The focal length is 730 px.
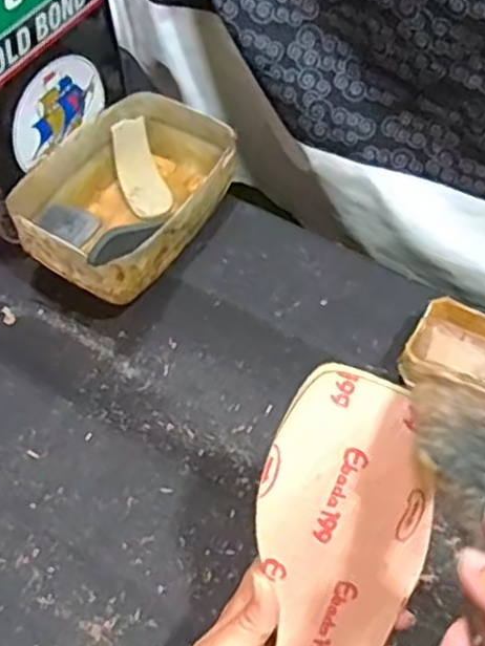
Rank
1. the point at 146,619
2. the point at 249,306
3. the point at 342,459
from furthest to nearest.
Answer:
the point at 249,306 → the point at 146,619 → the point at 342,459

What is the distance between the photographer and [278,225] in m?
0.630

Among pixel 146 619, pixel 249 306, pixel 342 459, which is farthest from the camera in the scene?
pixel 249 306

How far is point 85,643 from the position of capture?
449mm

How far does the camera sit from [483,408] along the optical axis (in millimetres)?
306

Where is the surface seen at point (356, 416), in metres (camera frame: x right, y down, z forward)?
(0.053, 0.043, 0.337)

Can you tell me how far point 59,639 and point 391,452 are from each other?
252 millimetres

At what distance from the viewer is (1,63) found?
505 millimetres

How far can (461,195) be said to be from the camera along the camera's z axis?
721mm

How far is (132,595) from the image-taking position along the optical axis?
46.4cm

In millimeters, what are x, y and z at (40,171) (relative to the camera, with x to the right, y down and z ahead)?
(-162, -122, 580)

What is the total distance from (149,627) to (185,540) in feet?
0.186

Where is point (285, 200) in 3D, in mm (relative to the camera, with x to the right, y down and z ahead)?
(56, -161, 958)

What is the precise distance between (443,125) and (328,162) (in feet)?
0.399

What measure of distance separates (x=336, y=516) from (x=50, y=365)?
1.032 feet

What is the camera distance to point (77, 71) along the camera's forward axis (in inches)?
22.66

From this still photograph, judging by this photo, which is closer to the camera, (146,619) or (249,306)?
(146,619)

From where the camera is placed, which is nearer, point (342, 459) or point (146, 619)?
point (342, 459)

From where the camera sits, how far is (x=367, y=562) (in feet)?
1.158

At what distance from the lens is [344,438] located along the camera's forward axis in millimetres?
338

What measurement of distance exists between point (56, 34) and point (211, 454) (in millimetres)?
331

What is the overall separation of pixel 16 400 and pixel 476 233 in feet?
1.545
